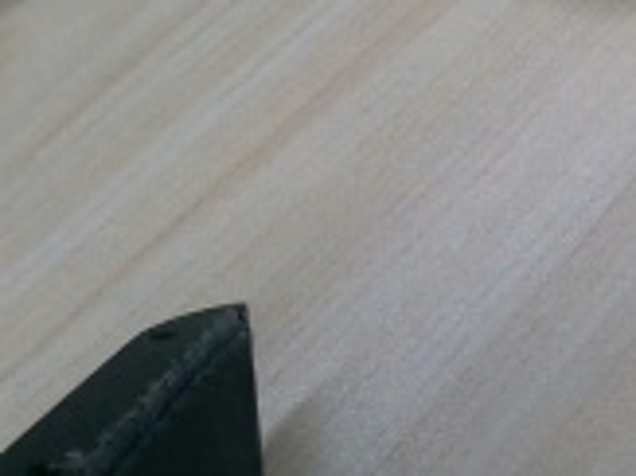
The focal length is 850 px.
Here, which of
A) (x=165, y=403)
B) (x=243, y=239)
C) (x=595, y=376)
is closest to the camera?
(x=165, y=403)

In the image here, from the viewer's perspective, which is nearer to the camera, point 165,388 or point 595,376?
point 165,388

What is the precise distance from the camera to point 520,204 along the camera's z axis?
121 millimetres

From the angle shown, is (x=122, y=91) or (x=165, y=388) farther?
(x=122, y=91)

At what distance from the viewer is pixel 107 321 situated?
0.12 metres

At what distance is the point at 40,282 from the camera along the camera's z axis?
0.13m

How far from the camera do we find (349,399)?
0.365ft

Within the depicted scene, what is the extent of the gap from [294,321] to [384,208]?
0.02 meters

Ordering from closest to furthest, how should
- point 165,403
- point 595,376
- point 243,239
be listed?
1. point 165,403
2. point 595,376
3. point 243,239

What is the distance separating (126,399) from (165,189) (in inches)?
2.49

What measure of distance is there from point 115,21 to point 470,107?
0.06m

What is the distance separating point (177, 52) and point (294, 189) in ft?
0.11

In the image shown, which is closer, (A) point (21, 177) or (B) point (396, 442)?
(B) point (396, 442)

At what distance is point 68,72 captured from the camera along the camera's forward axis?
0.15 metres

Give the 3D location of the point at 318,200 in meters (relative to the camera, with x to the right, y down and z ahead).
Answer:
(0.000, -0.005, 0.128)

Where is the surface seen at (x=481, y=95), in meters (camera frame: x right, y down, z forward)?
(0.026, -0.022, 0.133)

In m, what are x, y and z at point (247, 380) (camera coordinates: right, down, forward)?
(-0.007, 0.015, 0.090)

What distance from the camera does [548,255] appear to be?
11.6 cm

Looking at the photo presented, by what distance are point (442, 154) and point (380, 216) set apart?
14mm

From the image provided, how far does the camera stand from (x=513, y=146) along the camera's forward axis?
0.416 feet

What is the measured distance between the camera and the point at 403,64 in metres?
0.14

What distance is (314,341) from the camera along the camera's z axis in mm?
117

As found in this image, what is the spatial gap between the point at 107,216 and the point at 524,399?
0.219 feet
